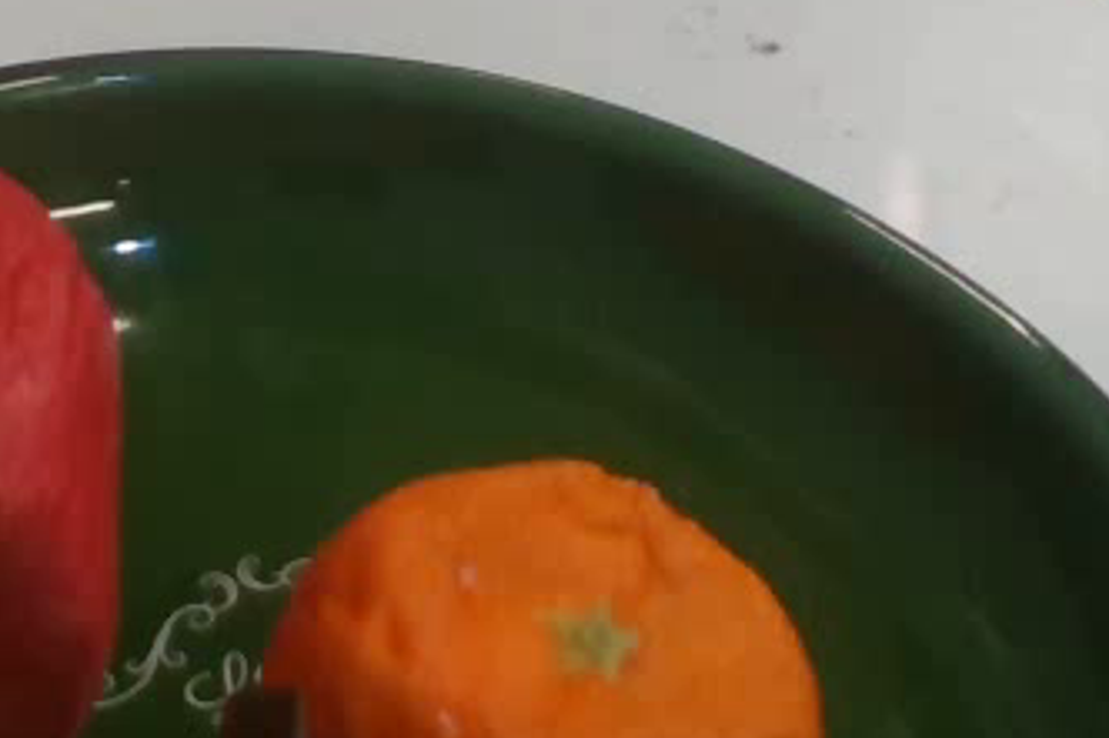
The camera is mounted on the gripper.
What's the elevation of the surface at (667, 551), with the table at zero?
Around 5.1 cm
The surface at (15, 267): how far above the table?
Around 6.3 cm
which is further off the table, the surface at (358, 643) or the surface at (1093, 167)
The surface at (358, 643)
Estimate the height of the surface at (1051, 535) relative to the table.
Around 2.1 cm
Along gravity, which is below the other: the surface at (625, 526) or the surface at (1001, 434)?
The surface at (1001, 434)
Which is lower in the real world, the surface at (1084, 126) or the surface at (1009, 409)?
The surface at (1084, 126)
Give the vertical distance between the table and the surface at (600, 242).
Around 1.9 cm
